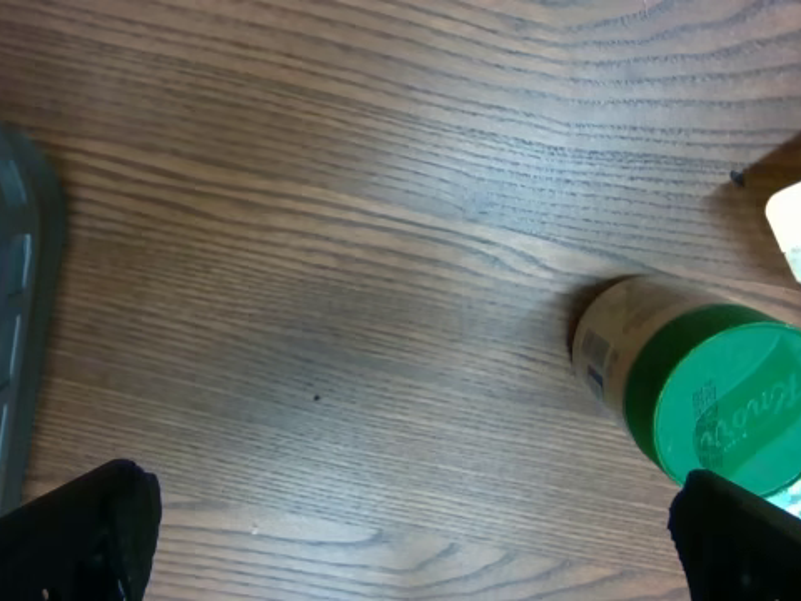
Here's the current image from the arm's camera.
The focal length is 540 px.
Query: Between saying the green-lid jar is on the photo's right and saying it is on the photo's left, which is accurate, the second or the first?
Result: the first
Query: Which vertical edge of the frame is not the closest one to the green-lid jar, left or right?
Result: left
